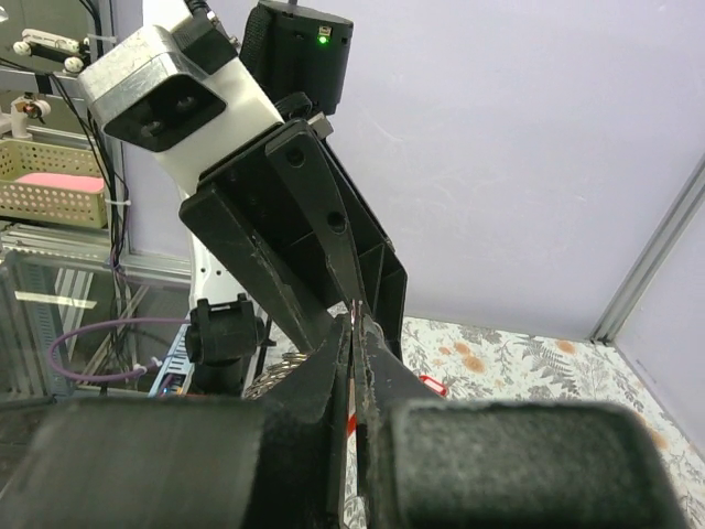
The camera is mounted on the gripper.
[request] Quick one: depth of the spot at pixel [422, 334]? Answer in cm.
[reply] 79.9 cm
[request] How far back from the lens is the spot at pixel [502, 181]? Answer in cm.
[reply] 77.7 cm
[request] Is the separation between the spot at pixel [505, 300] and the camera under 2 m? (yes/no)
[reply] yes
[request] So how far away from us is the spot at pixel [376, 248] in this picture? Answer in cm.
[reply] 22.6 cm
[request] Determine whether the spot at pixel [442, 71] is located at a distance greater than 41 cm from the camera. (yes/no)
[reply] yes
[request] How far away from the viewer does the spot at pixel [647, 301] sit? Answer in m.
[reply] 0.865 m
